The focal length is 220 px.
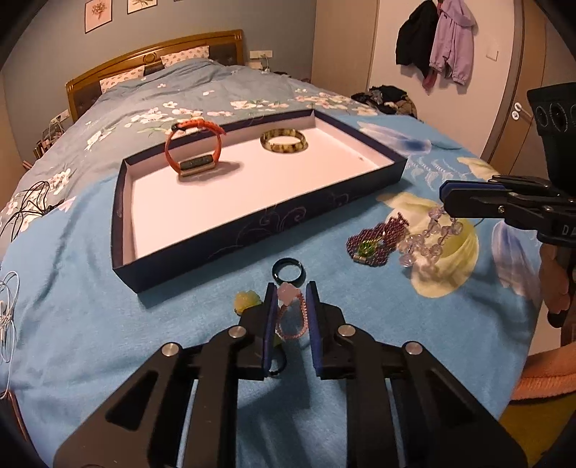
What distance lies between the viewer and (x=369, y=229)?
0.185 metres

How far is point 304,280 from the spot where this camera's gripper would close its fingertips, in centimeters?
2.3

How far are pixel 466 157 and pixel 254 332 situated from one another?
0.508m

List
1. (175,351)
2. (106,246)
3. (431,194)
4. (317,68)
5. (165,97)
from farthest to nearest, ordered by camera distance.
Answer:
(317,68) > (165,97) > (431,194) > (106,246) > (175,351)

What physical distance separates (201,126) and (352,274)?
0.203 metres

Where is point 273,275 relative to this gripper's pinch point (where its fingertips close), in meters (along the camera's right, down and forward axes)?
(-0.012, -0.005, 0.020)

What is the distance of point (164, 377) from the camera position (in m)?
0.052

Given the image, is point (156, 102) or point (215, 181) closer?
point (215, 181)

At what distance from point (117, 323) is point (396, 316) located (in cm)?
19.9

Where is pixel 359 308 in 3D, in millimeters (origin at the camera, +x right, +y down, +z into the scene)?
(46, 51, 137)

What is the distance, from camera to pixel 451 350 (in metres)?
0.111

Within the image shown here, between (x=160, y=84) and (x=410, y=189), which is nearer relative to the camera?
(x=410, y=189)

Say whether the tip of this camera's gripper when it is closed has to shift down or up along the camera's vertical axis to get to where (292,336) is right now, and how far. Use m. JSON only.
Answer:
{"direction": "down", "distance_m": 0.028}

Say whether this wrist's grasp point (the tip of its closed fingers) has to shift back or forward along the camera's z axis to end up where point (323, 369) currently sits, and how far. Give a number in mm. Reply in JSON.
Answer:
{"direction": "back", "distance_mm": 64}

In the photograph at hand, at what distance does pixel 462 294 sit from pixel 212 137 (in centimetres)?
33.4

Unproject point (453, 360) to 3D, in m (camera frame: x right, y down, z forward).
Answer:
(0.116, 0.091, 0.105)

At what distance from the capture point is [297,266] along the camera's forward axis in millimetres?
159

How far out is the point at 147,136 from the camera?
41.1 centimetres

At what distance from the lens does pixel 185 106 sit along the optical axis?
0.683 meters

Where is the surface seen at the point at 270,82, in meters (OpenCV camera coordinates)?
(-0.106, -0.821, 1.009)

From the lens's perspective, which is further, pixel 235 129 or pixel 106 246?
pixel 235 129

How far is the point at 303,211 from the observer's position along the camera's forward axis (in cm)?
17.7

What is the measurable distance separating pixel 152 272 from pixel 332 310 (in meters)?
0.119

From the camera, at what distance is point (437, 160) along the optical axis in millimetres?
303

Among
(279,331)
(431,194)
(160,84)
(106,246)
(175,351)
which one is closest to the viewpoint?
(175,351)

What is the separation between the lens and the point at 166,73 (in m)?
1.216

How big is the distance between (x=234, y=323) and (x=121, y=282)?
0.101 metres
